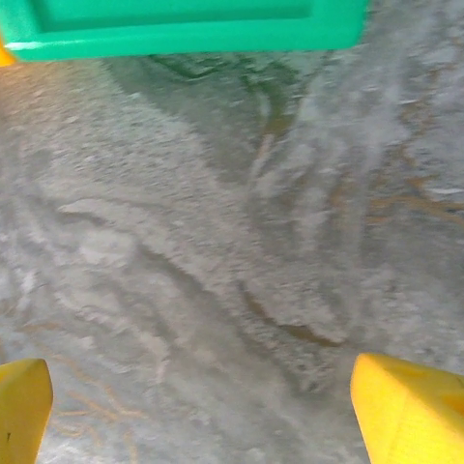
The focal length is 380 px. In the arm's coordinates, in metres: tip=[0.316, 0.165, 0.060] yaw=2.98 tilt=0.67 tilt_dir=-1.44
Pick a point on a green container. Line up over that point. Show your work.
Green container: at (38, 29)
Where the gripper would land: (228, 353)
Offset right in the image ≈ -0.055 m
Offset up in the image ≈ 0.110 m
Image right, in the arm's axes = (cos(yaw), sin(yaw)) = (cos(2.98), sin(2.98)) = (-0.987, 0.161)
Image up, in the arm's axes = (-sin(yaw), cos(yaw)) = (-0.161, -0.987)
Move = offset right * image right + offset up * image up = -0.055 * (-0.987, 0.161) + 0.110 * (-0.161, -0.987) = (0.037, -0.117) m
Goal = tip + move = (0.316, 0.165) + (0.037, -0.117) = (0.353, 0.048) m
Length of the move = sqrt(0.037^2 + (-0.117)^2) = 0.123 m
Lined up before moving (within 0.02 m)? 0.123 >= 0.02, so no
